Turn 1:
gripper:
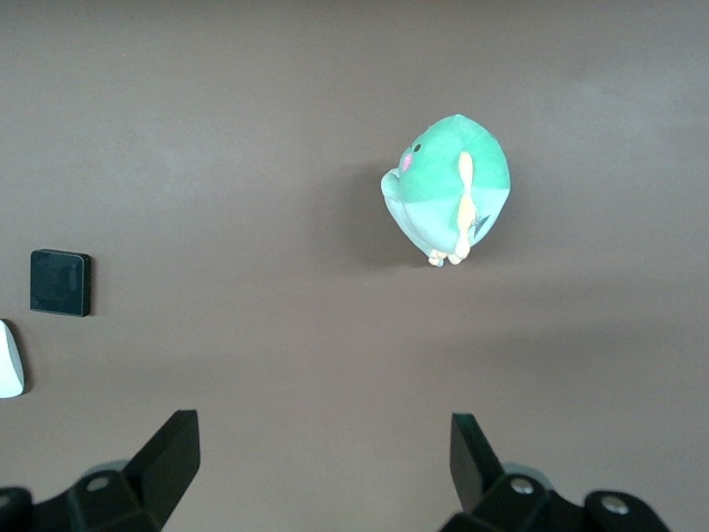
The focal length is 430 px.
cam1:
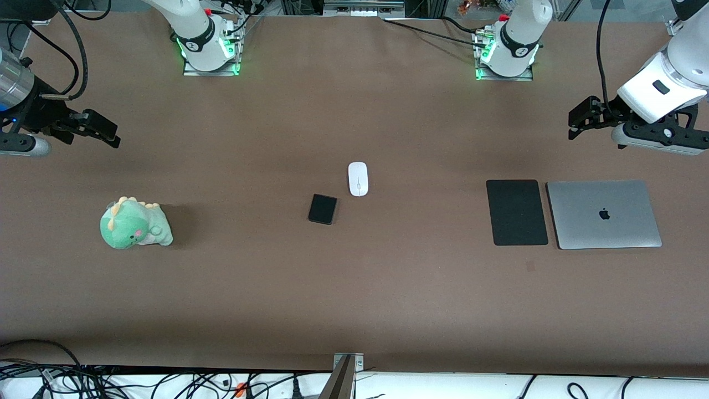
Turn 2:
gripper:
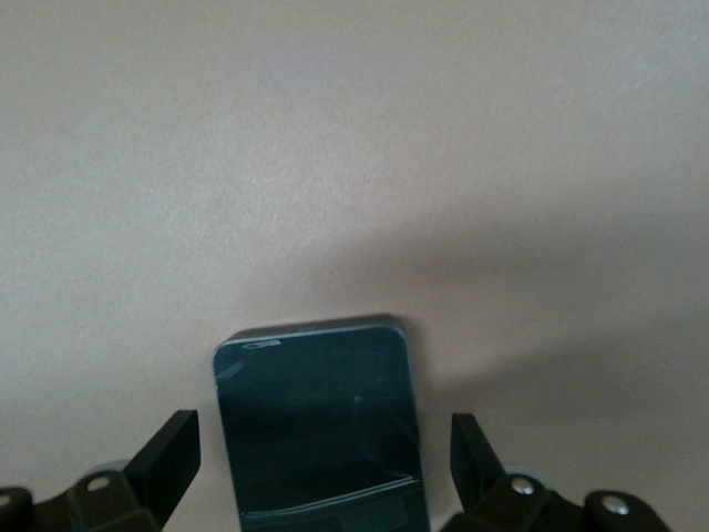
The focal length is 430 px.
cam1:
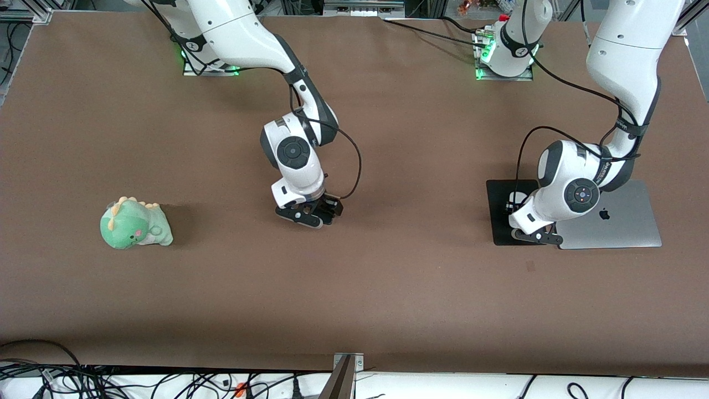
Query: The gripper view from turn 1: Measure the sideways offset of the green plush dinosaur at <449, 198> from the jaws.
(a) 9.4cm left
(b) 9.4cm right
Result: (b)
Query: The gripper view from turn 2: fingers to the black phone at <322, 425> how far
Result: 0.5cm
